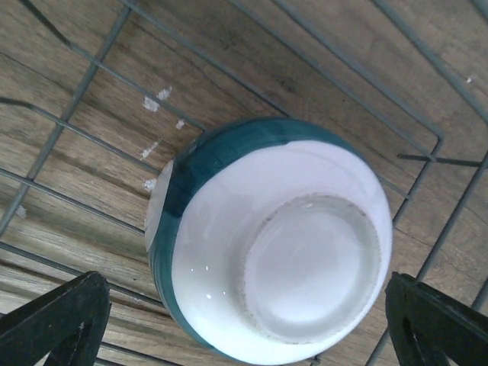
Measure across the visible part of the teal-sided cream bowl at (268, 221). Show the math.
Actual size ~ 9.5 cm
Edges: (149, 261), (391, 221)
Size in the image = sqrt((391 - 149)**2 + (261 - 221)**2) = 245 px
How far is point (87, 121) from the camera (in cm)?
14.7
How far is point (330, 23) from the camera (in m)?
0.179
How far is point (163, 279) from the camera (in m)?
0.108
